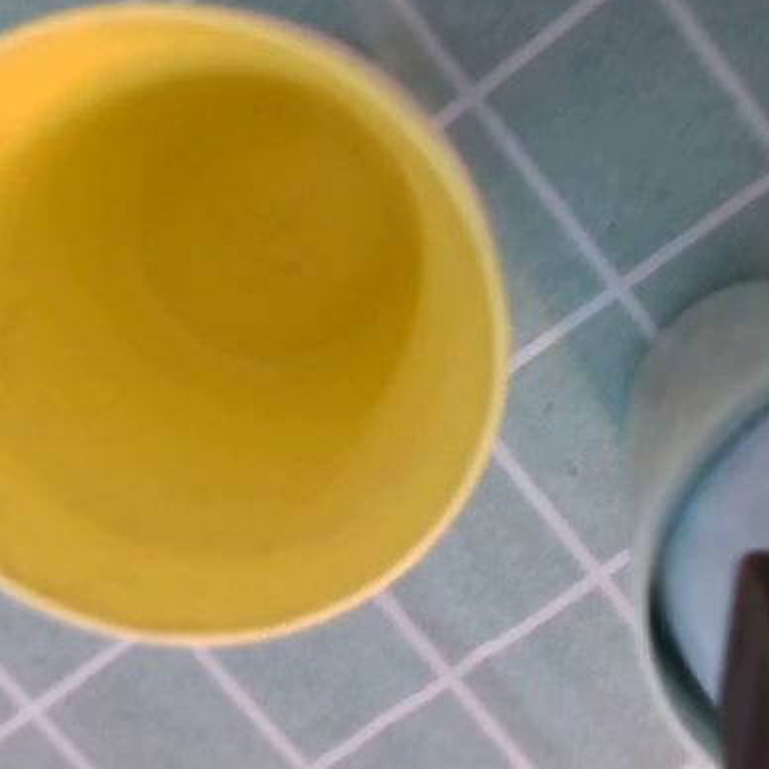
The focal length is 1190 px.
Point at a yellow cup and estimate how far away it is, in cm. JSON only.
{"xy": [175, 318], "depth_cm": 21.5}
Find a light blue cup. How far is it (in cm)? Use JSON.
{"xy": [752, 343], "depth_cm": 17.0}
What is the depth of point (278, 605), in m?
0.143
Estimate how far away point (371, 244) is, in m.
0.214
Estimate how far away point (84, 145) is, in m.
0.177
